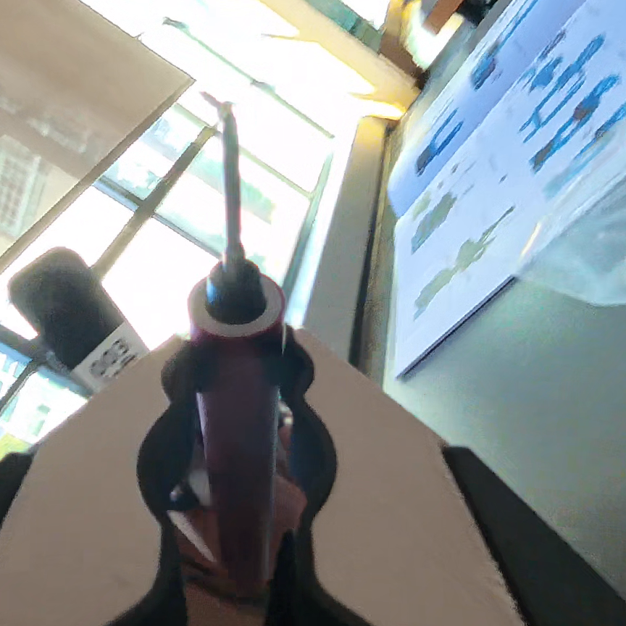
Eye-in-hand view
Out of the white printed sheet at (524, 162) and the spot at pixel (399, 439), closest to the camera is the spot at pixel (399, 439).
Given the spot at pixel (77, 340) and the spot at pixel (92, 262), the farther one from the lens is the spot at pixel (92, 262).
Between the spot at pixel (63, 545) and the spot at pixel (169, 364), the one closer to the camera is the spot at pixel (63, 545).
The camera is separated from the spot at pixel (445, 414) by 268 mm.
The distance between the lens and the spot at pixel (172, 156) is 3530 mm.
